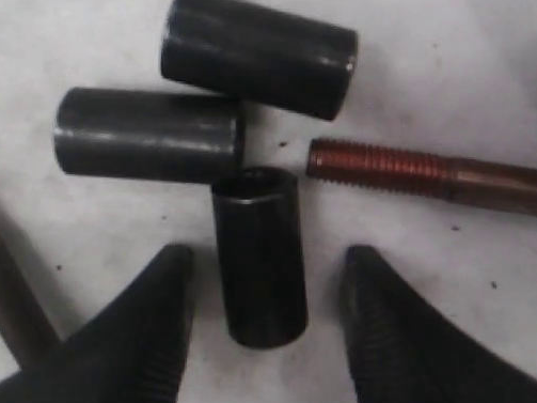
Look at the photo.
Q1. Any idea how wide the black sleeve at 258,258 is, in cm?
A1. My estimate is 1.7cm.

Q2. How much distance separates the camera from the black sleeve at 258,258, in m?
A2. That's 0.103m.

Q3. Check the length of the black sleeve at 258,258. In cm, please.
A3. 3.8cm or so.

